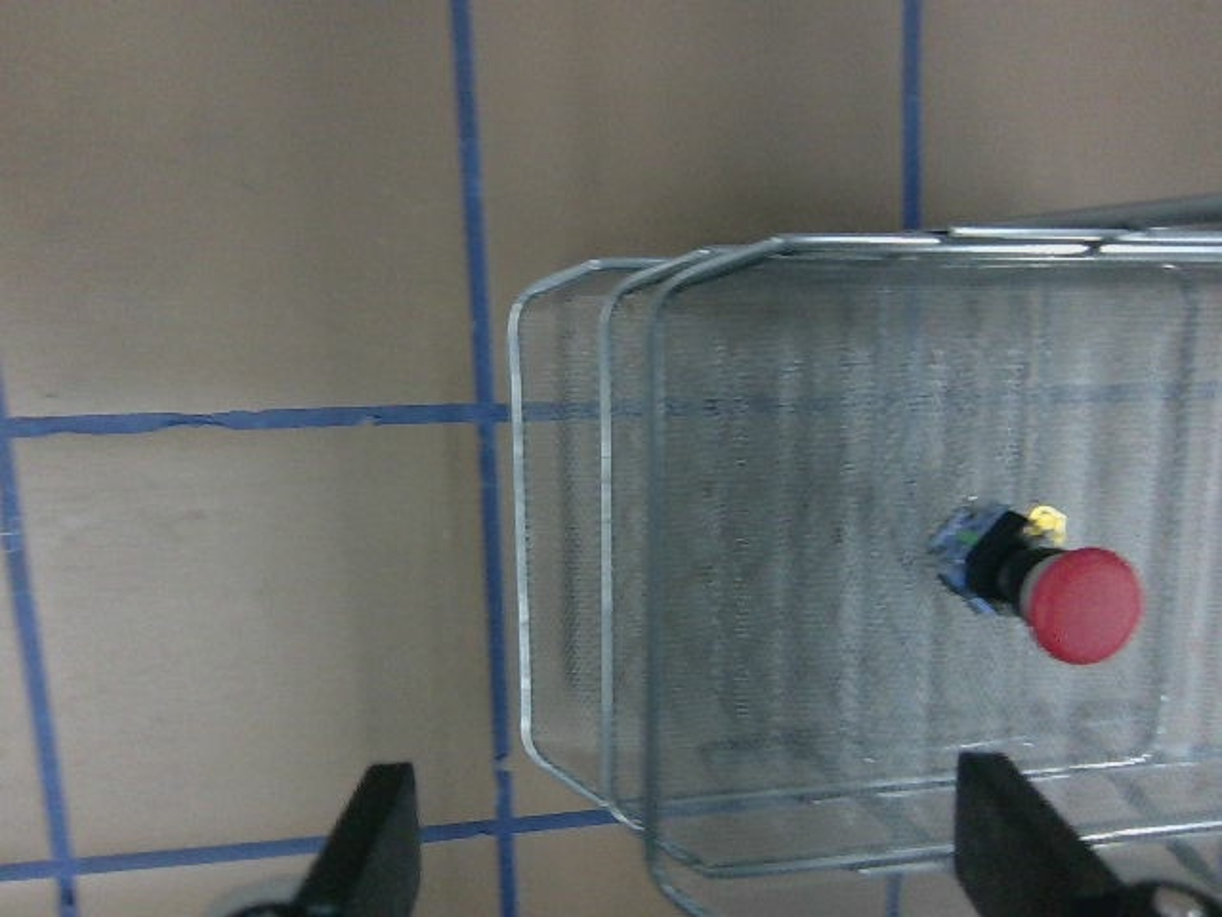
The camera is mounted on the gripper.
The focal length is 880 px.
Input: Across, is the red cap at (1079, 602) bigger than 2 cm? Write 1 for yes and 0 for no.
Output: 1
